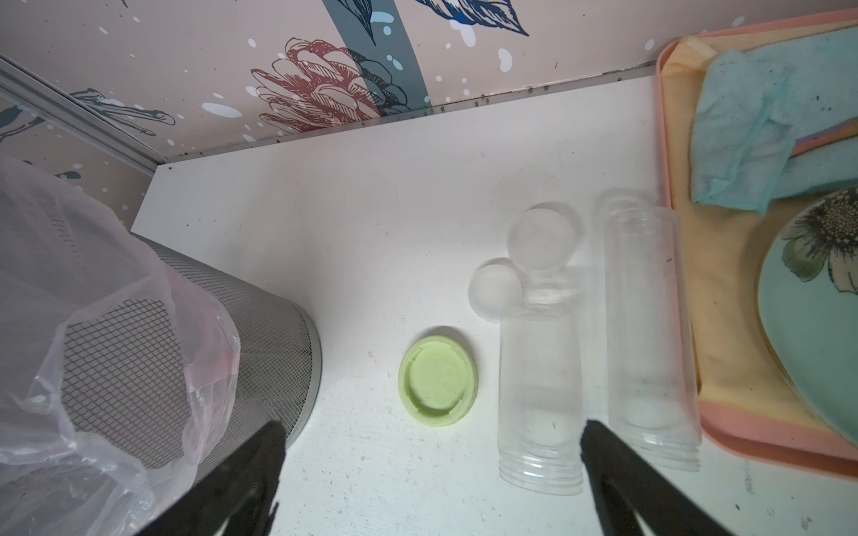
How much is the width of the pale green round lid near 438,375 (millimetres)? Tell me briefly. I'd estimate 81 millimeters.
Report the depth value at the pale green round lid near 438,375. Measure in millimetres. Tell me briefly. I'd estimate 304 millimeters.
